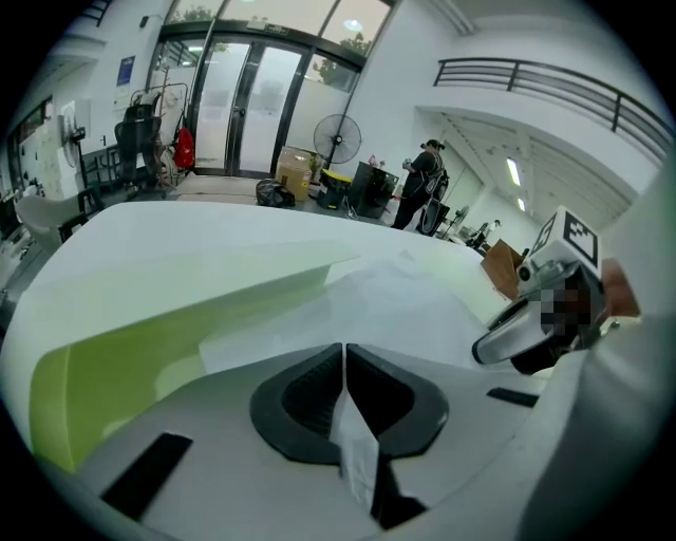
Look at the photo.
**what is distance of point (341, 142) to the camera
Use metres. Return JSON.**
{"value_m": 2.22}

**Check whether the distance from the camera to point (382, 173) is below 1 m. Return JSON.**
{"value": false}

**Find the distance between point (270, 143) and point (341, 142). Use metres. Return JSON.**
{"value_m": 1.22}

**nearer the camera? point (281, 187) or point (270, 143)
Return JSON.**
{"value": "point (281, 187)"}

**Estimate the depth separation of point (378, 130) relative to point (211, 166). Use metres. Return JSON.**
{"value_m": 0.38}

